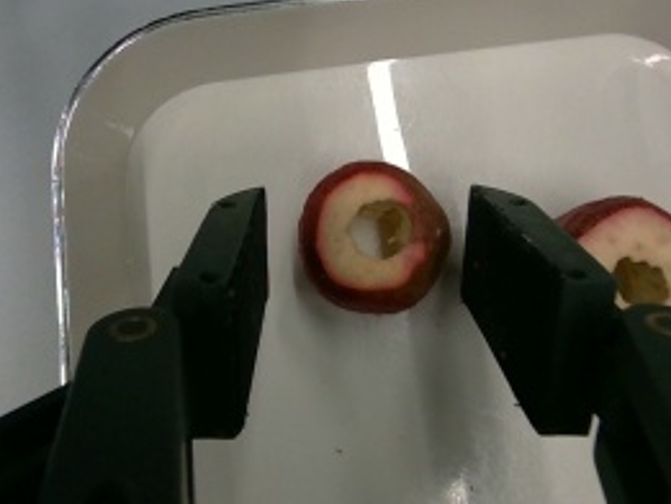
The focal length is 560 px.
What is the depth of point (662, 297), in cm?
9.8
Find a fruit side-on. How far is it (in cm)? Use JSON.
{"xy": [371, 222], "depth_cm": 10.7}
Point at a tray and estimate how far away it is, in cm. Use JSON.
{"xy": [569, 86], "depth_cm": 12.8}
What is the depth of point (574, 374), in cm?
6.9
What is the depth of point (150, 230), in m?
0.120
